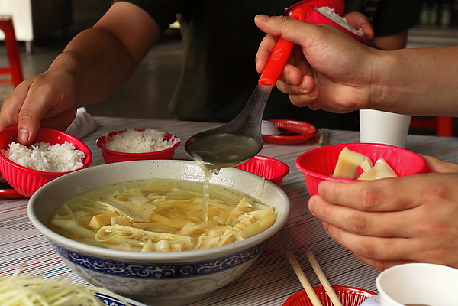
In this image, the depth of the bowl of white rice at 137,145 is roughly 0.967 m.
In this image, the depth of the surface at 229,29 is roughly 1.383 m.
In this image, the depth of the white plastic cup at 383,127 is roughly 1.049 m.
In this image, the depth of the surface at 119,43 is roughly 1.246 m.
